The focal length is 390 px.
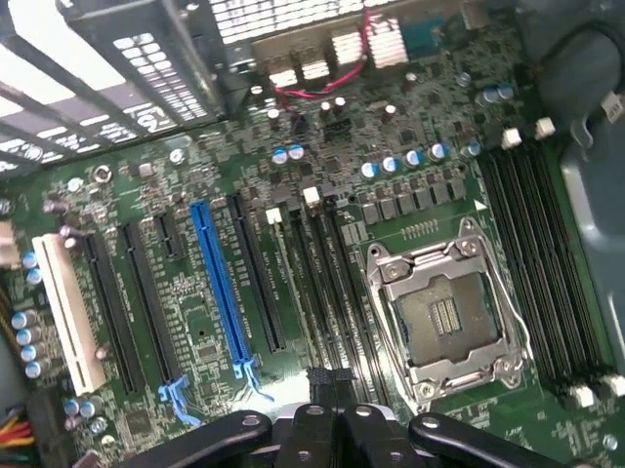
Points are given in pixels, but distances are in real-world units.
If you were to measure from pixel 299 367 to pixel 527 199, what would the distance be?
0.163m

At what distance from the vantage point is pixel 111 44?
4.86 inches

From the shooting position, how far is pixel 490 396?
222mm

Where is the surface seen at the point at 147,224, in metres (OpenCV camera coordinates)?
(-0.092, -0.008, 0.216)

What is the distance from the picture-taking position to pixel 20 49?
11.6cm

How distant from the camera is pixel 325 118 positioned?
22.1cm

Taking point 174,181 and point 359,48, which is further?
point 174,181

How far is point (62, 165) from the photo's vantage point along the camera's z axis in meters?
0.214

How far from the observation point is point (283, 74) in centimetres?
20.4

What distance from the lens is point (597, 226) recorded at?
218 mm

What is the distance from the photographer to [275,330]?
210 mm

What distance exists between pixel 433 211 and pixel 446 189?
14 mm

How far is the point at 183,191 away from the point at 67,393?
12.9 centimetres

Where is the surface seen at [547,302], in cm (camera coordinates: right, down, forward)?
(13.6, 3.7, 22.0)

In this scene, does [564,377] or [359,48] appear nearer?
[359,48]

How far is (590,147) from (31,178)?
0.309 metres

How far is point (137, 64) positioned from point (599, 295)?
10.51 inches

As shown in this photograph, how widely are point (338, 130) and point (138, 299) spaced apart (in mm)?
144

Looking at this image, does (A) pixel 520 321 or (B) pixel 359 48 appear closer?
(B) pixel 359 48

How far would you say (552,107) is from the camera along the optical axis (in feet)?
0.722

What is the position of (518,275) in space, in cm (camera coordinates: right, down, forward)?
(11.8, 2.1, 21.9)
